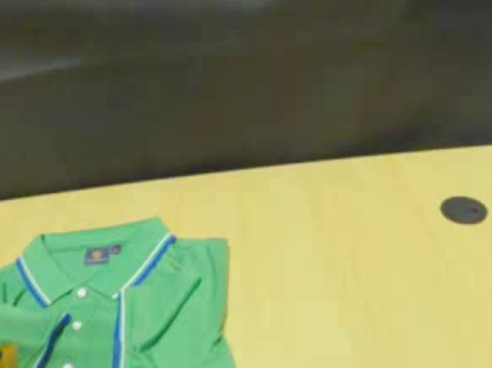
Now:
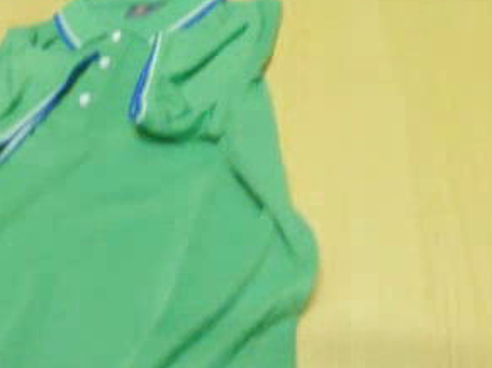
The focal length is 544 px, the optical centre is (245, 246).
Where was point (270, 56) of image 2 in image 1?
[225, 310]
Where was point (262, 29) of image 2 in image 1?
[214, 281]
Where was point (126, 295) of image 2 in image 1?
out of view
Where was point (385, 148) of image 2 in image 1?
out of view
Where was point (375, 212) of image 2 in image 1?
out of view
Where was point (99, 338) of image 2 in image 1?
out of view
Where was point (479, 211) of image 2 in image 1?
out of view
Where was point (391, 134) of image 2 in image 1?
out of view
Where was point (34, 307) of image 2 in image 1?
out of view
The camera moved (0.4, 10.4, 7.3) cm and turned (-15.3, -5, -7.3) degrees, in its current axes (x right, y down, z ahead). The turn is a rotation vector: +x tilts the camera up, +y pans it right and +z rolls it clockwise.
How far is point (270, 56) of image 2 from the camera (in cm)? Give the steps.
Same point in image 1: (225, 310)
Lens distortion: too large to triangulate
Depth by eye: about 43.2 cm
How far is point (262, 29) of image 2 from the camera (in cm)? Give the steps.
Same point in image 1: (214, 281)
Lens distortion: too large to triangulate
Depth by eye: about 45.2 cm
